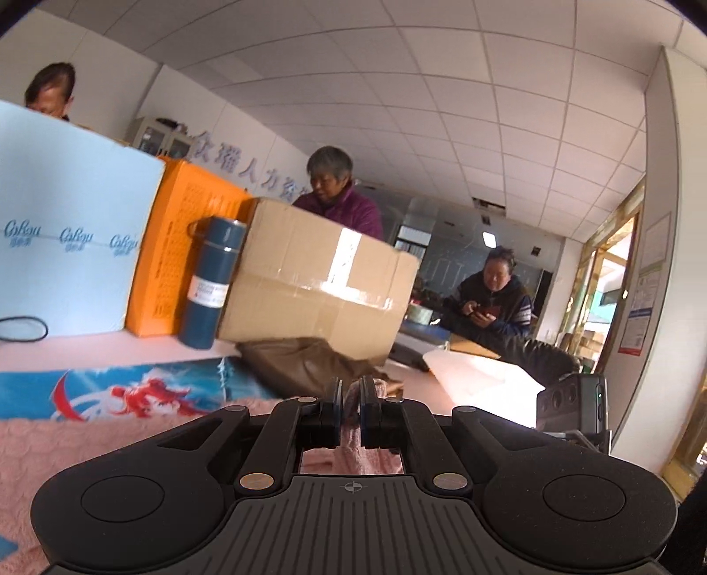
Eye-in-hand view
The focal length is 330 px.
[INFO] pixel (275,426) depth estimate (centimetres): 8.8
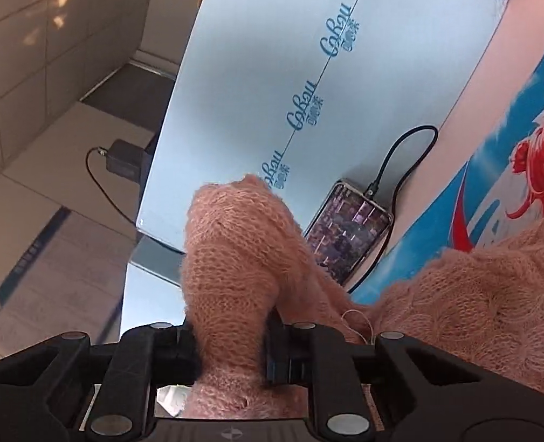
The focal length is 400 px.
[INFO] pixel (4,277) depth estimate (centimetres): 216.4
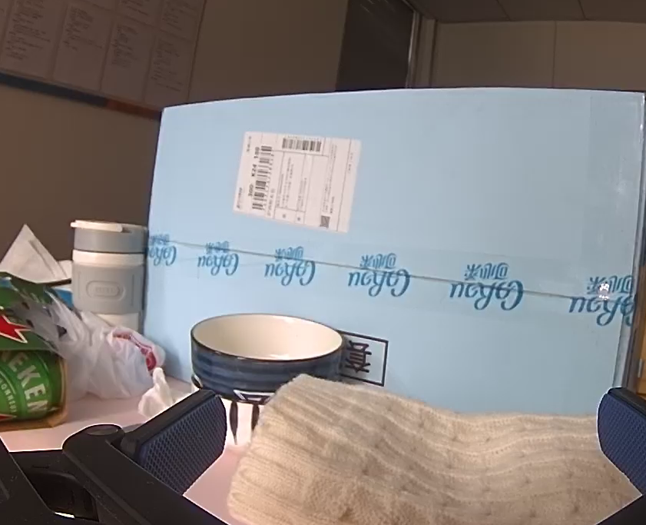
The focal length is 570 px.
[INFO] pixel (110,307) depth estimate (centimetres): 55.4
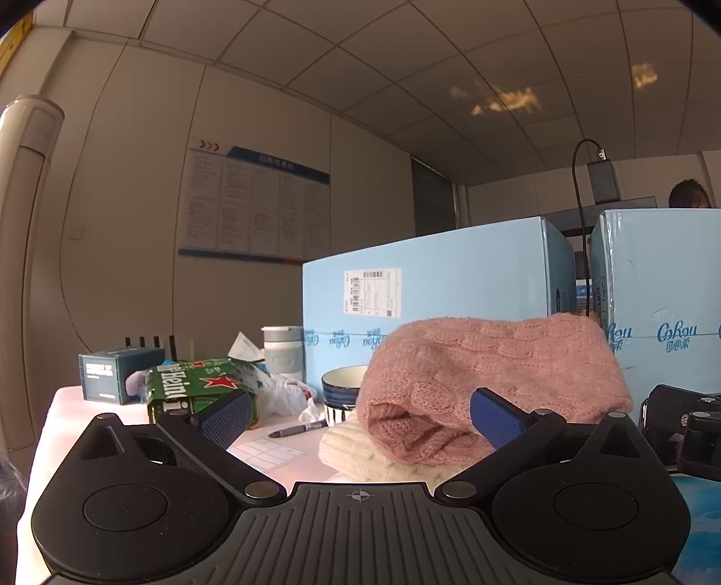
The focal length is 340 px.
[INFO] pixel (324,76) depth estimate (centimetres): 204.6
